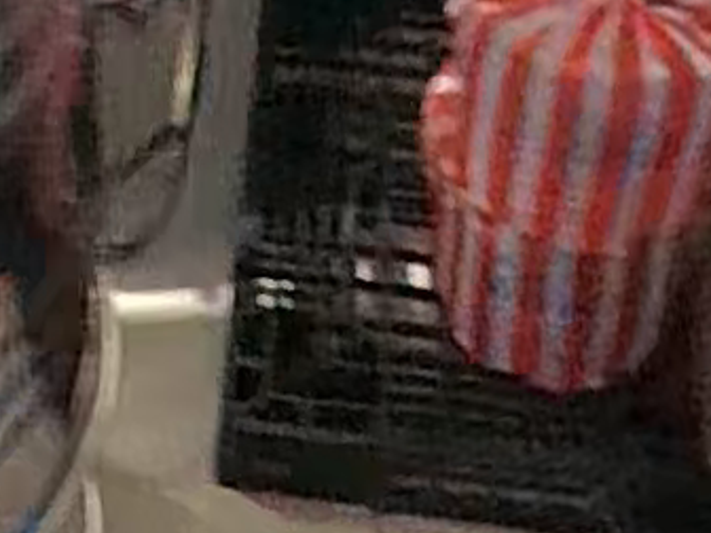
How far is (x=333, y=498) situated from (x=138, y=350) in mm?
299

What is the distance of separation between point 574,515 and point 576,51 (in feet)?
1.777

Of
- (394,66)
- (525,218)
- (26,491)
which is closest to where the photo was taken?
(26,491)

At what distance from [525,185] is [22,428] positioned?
2.679 feet

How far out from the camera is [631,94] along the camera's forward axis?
4.947 feet

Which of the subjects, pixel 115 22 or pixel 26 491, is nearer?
pixel 26 491

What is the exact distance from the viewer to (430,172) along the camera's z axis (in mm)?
1743

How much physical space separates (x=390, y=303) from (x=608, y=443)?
1.006 feet

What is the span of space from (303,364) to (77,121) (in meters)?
0.429

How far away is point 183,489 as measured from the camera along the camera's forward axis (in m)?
1.675

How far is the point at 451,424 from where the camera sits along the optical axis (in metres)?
1.758

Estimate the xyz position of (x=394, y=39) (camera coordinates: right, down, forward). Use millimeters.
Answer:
(59, -348, 2144)

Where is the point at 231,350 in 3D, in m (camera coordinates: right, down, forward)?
(-0.160, 0.108, 1.799)

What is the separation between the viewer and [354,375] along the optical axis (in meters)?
1.786

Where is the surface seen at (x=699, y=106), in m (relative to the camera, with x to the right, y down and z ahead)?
(0.348, -0.168, 1.514)

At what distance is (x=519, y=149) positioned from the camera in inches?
64.76

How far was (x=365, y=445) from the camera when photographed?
1755 mm

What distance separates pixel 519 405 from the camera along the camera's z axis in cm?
174.1

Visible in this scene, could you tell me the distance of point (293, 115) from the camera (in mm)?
2244

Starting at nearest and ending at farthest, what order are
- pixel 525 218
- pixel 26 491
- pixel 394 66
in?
1. pixel 26 491
2. pixel 525 218
3. pixel 394 66

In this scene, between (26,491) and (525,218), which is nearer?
(26,491)

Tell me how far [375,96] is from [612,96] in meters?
0.729
